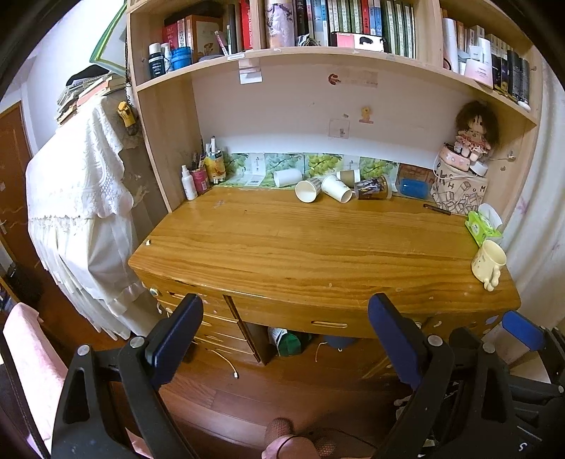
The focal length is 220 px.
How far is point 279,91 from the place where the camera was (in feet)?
2.055

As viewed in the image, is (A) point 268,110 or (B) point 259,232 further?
(A) point 268,110

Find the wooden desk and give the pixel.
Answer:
(318, 244)

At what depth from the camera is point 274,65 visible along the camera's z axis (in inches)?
22.17

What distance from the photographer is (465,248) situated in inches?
18.85

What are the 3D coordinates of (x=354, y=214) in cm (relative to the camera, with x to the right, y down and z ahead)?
(21.4, -6.8, 62.5)

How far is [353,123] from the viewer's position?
64.4 cm

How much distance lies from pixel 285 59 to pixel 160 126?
466mm

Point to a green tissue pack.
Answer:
[482, 226]

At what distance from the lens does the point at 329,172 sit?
2.586ft

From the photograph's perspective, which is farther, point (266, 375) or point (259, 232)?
point (266, 375)

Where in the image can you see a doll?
[473,137]

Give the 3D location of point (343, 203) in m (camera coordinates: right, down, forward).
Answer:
(0.192, -0.104, 0.668)

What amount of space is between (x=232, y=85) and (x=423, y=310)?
0.889 m

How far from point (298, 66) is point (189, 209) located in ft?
2.017

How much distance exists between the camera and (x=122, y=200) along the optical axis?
530 millimetres

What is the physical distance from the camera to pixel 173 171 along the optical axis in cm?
67.1

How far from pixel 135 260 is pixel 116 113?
0.446 metres

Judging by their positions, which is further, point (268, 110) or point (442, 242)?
point (268, 110)

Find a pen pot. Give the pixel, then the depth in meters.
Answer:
(200, 177), 0.748 meters

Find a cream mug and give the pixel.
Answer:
[489, 261]

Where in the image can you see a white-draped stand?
[78,212]

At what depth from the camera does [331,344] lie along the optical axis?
98.8cm
